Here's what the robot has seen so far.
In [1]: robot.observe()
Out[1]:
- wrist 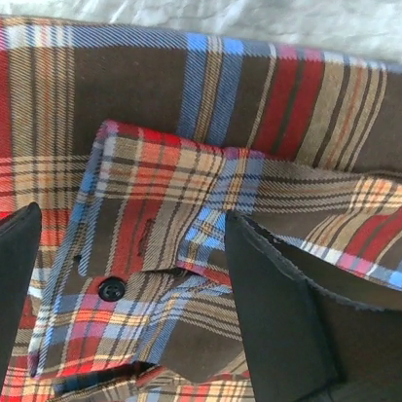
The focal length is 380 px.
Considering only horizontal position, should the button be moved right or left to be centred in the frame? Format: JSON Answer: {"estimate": "right"}
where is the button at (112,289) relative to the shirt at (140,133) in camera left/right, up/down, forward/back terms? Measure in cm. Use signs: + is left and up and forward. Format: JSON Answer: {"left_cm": 1.3, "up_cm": -6.6, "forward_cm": 2.8}
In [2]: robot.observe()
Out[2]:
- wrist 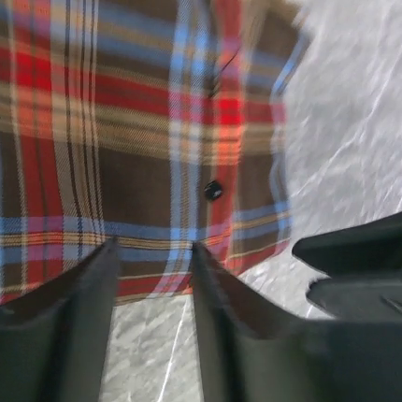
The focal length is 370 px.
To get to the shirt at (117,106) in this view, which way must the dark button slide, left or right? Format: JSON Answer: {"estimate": "left"}
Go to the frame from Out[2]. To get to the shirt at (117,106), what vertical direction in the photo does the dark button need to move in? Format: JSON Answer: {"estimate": "up"}
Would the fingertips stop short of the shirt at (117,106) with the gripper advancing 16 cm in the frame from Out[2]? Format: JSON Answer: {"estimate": false}
